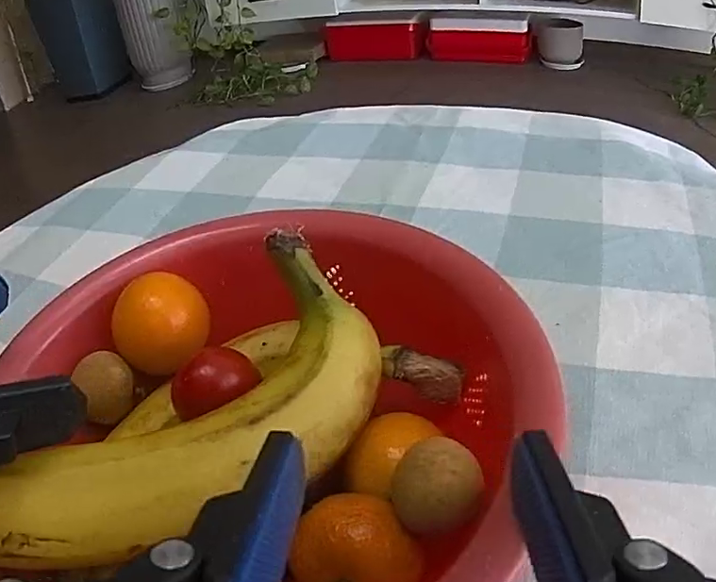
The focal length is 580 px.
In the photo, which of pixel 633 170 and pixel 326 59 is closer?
pixel 633 170

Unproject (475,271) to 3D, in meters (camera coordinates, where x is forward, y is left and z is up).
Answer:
(0.192, -0.040, 0.007)

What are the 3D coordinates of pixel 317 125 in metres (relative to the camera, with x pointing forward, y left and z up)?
(0.439, 0.033, 0.128)

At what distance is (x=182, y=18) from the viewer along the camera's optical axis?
1971mm

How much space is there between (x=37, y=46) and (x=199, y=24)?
3.742ft

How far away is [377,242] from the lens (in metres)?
0.218

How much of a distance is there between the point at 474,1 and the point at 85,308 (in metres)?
1.820

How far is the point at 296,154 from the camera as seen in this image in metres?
0.403

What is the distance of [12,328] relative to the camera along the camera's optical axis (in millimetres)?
289

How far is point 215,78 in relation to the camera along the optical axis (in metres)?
1.965

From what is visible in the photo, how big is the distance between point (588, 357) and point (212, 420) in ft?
0.505

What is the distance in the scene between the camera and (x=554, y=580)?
0.257 ft

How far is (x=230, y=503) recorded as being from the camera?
9.1 centimetres

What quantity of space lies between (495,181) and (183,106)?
6.113 ft

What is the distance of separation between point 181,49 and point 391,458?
2.266 meters

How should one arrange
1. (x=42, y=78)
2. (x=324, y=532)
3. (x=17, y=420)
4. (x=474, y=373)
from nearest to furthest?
(x=17, y=420) < (x=324, y=532) < (x=474, y=373) < (x=42, y=78)

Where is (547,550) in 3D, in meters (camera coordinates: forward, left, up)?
(0.083, -0.030, -0.042)

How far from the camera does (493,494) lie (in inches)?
5.51

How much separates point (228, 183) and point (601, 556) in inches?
13.93

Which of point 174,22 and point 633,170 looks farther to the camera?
point 174,22

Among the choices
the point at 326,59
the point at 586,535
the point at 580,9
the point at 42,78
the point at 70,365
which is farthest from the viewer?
the point at 42,78

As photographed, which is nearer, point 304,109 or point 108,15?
point 304,109

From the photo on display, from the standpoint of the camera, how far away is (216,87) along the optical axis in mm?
1915
